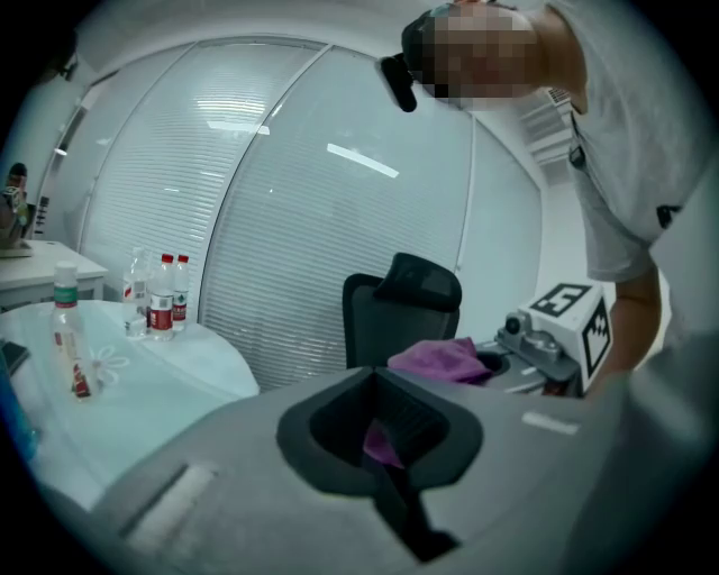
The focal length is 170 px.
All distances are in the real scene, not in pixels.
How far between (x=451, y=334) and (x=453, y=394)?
2.396ft

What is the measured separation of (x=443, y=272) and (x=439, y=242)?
23.6 cm

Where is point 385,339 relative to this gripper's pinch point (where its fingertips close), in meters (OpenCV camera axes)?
(0.071, 0.140, 0.471)

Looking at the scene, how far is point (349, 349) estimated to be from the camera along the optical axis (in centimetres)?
53.5

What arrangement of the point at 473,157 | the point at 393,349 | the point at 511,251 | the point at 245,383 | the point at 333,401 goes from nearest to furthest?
the point at 333,401
the point at 245,383
the point at 393,349
the point at 473,157
the point at 511,251

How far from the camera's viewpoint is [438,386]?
0.073 metres

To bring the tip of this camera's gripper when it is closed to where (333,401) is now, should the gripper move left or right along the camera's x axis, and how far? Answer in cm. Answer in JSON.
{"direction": "left", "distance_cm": 2.2}

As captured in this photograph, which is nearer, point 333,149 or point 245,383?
point 245,383

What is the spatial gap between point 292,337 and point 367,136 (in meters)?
0.973

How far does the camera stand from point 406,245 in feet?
2.446

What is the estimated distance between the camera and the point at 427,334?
643 millimetres

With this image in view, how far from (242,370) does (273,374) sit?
0.354 metres

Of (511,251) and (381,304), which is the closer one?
(381,304)

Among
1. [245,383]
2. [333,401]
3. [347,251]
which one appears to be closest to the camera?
[333,401]

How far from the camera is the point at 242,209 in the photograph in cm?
54.7

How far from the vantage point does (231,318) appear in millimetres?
566

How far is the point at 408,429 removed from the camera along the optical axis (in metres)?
0.070

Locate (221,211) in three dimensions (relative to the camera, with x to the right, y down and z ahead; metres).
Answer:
(-0.558, -0.291, 0.521)

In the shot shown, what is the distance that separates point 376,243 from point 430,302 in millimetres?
330

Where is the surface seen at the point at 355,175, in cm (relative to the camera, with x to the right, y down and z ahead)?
(-3.4, -47.6, 65.7)

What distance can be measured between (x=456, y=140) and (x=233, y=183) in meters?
1.250

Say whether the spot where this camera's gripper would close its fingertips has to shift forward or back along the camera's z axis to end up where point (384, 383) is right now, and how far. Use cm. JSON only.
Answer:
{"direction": "back", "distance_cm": 2.2}

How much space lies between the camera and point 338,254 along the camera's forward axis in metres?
0.667

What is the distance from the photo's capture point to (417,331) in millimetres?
628

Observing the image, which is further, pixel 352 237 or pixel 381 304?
pixel 352 237

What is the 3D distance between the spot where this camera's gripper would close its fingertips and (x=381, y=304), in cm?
48.1

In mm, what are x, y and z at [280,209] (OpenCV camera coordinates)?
(-325, -298, 590)
